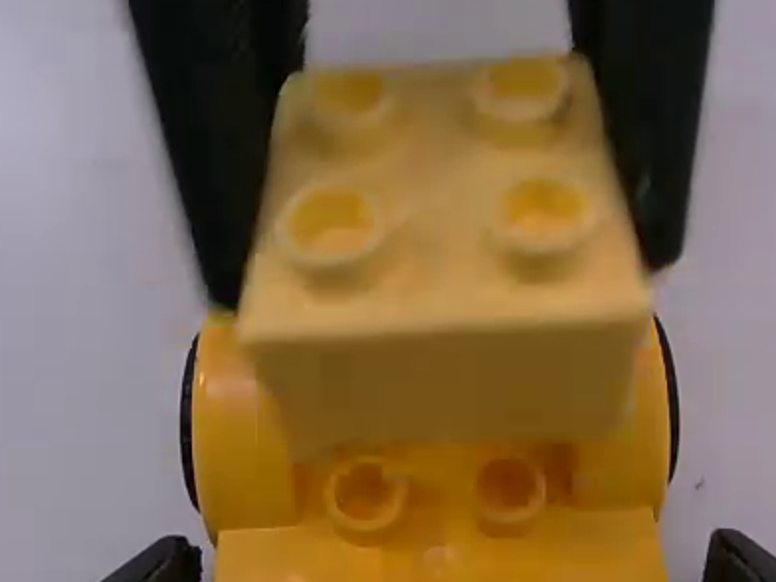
1. Give your best guess for how wide the yellow block seen at [448, 286] is.
A) 6.9 cm B) 3.3 cm C) 4.8 cm
B
2. What's the distance from my viewpoint to the yellow block seen at [448, 286]?
A) 12.9 cm B) 6.5 cm C) 9.1 cm
B
